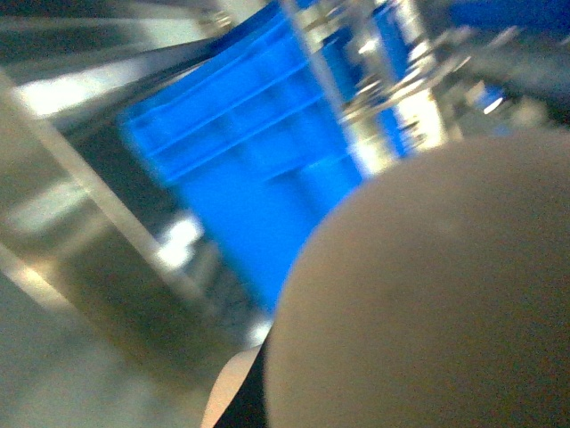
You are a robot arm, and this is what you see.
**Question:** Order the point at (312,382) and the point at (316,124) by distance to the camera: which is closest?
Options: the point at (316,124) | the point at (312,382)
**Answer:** the point at (312,382)

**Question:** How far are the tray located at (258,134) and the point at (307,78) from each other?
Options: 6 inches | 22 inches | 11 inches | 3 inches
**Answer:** 3 inches

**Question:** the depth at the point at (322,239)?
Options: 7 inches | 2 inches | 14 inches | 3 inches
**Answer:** 3 inches

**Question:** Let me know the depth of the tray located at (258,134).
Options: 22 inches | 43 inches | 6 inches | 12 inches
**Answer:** 12 inches

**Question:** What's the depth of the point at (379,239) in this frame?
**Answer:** 3 inches

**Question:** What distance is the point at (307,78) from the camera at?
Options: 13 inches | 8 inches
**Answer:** 13 inches

